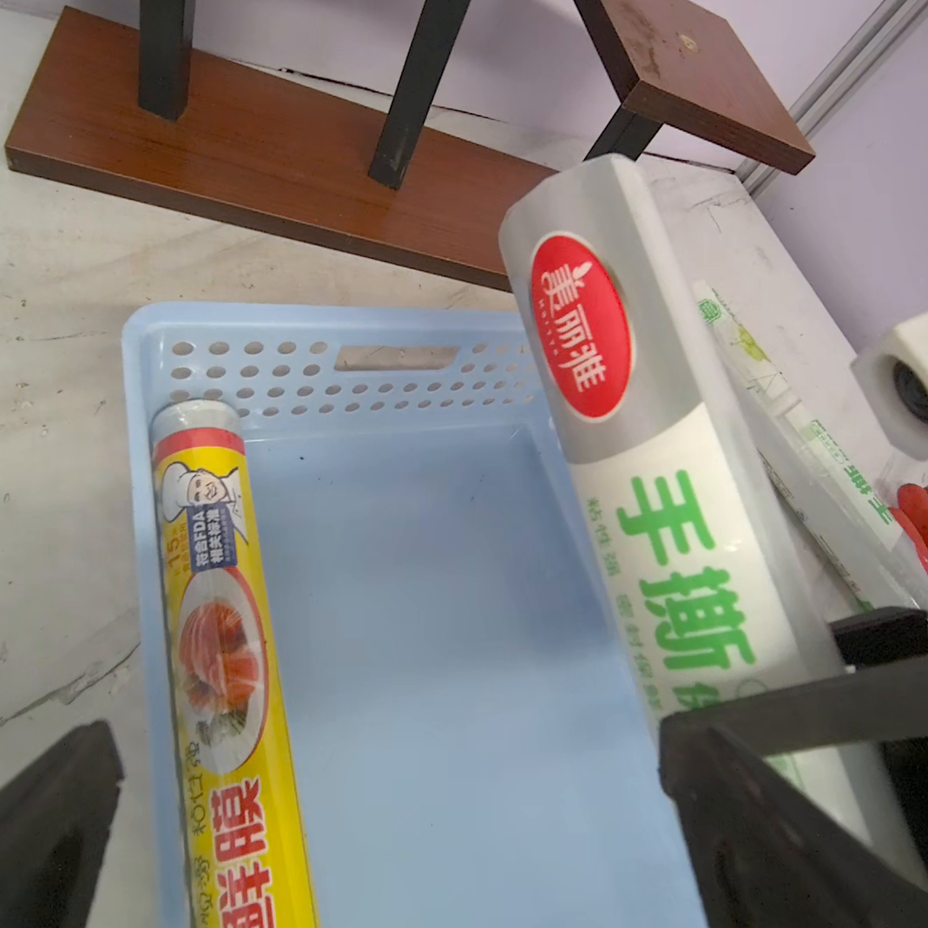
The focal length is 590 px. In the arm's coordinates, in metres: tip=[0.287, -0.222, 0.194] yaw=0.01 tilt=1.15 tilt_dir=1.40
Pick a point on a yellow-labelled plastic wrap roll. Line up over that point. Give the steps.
Yellow-labelled plastic wrap roll: at (249, 865)
Spot straight below the gripper: (262, 835)
Error right in the image: about -0.003 m
Error up in the image: about -0.008 m
Image right, in the arm's axes = (cos(yaw), sin(yaw)) = (cos(0.01), sin(0.01)) = (1.000, 0.010)
Image up, in the arm's axes = (-sin(yaw), cos(yaw)) = (-0.010, 1.000)
Move = error right * image right + error up * image up = -0.003 * (1.000, 0.010) + (-0.008) * (-0.010, 1.000) = (-0.003, -0.008) m
New position = tip + move = (0.287, -0.222) + (-0.003, -0.008) = (0.284, -0.230) m
Length of the move = sqrt((-0.003)^2 + (-0.008)^2) = 0.009 m
Already lined up (within 0.02 m)? 0.009 < 0.02, so yes
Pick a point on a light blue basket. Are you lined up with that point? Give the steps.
Light blue basket: at (492, 830)
Spot straight below the gripper: (262, 835)
Error right in the image: about 0.106 m
Error up in the image: about 0.006 m
Image right, in the arm's axes = (cos(yaw), sin(yaw)) = (cos(0.01), sin(0.01)) = (1.000, 0.010)
Image up, in the arm's axes = (-sin(yaw), cos(yaw)) = (-0.010, 1.000)
Move = error right * image right + error up * image up = 0.106 * (1.000, 0.010) + 0.006 * (-0.010, 1.000) = (0.106, 0.007) m
New position = tip + move = (0.287, -0.222) + (0.106, 0.007) = (0.393, -0.215) m
Length of the move = sqrt(0.106^2 + 0.007^2) = 0.106 m
Lined up (within 0.02 m)? 0.106 >= 0.02, so no
